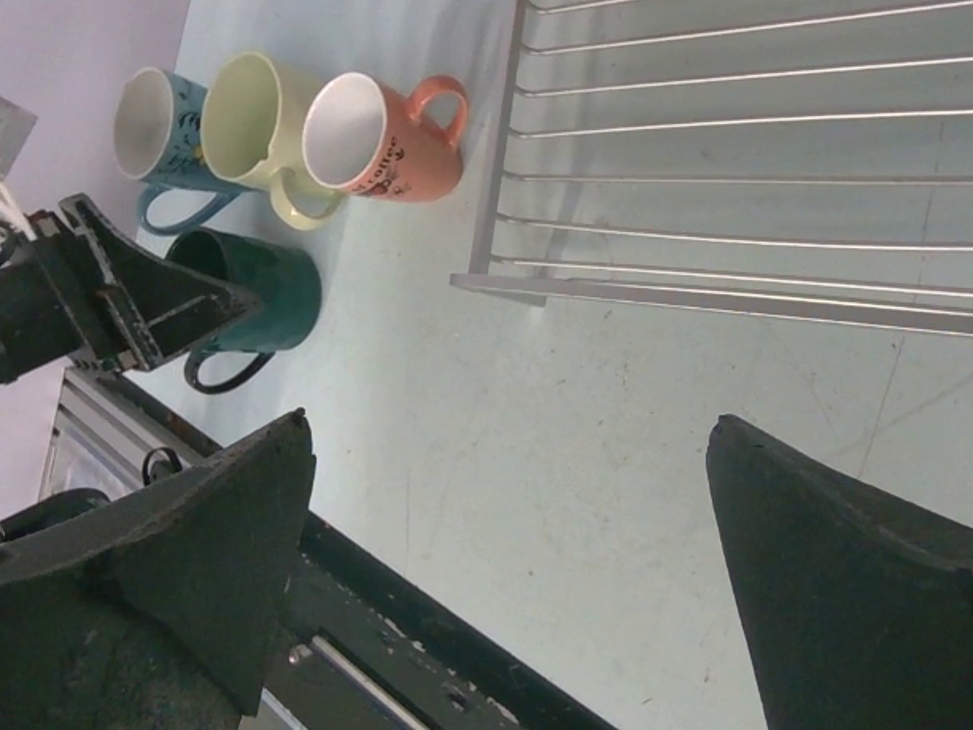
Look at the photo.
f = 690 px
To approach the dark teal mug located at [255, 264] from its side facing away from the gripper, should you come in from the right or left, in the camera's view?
left

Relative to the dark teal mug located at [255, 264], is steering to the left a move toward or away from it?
toward

